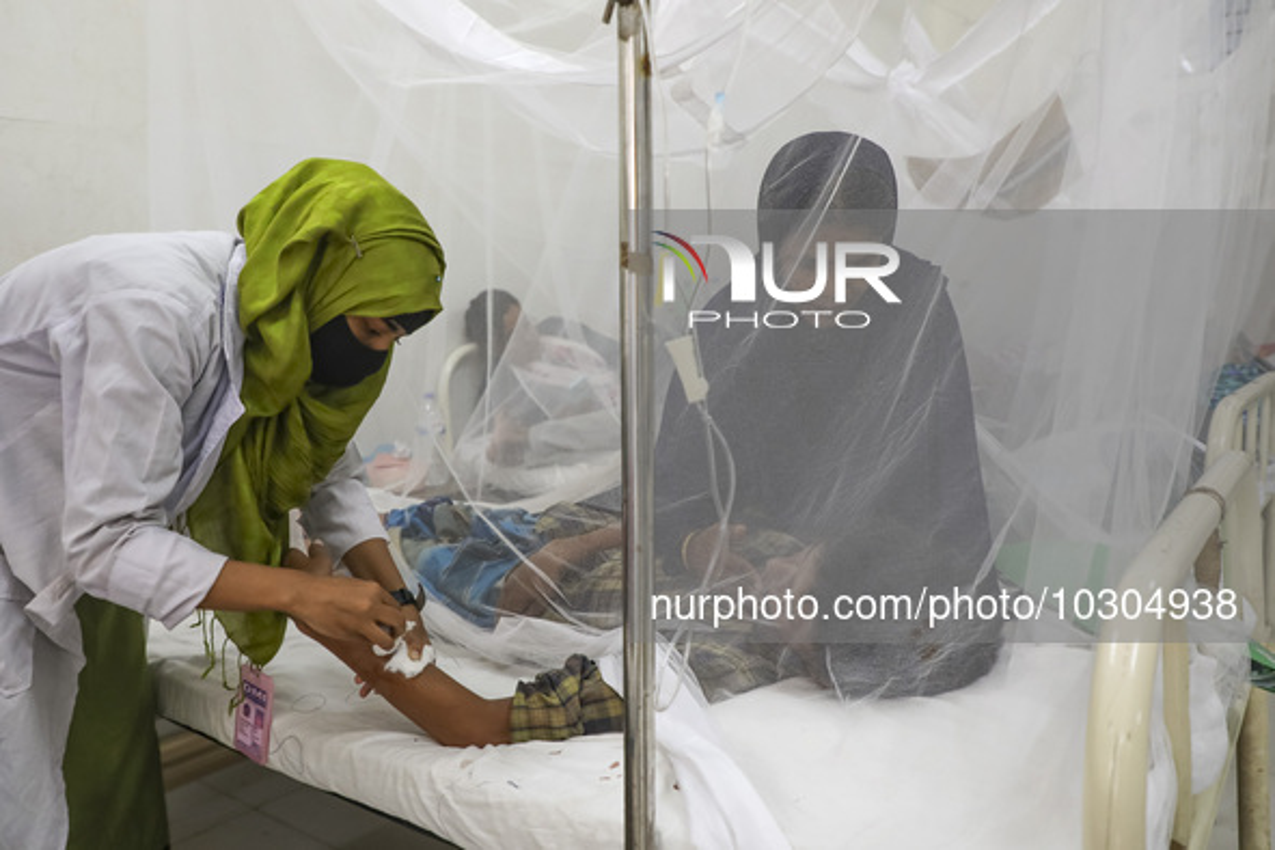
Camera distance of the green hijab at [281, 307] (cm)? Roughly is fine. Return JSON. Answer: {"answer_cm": 164}
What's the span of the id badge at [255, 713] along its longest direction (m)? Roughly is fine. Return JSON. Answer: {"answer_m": 0.11}
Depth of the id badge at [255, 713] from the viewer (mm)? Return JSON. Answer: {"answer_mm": 1836}
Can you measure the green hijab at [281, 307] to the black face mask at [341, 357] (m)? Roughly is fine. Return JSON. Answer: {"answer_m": 0.11}
